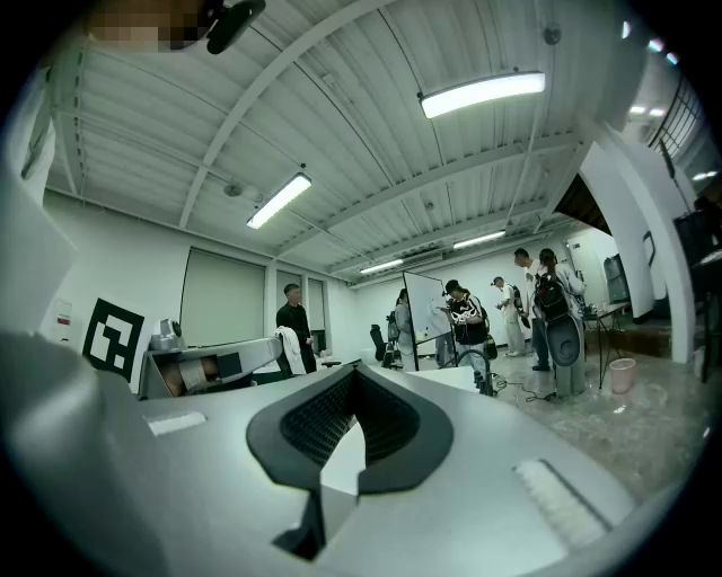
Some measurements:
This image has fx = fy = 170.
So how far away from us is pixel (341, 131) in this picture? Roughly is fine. 4 feet.
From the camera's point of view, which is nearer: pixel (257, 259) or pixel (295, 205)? Pixel (295, 205).
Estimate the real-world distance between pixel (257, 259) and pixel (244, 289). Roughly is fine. 2 feet.
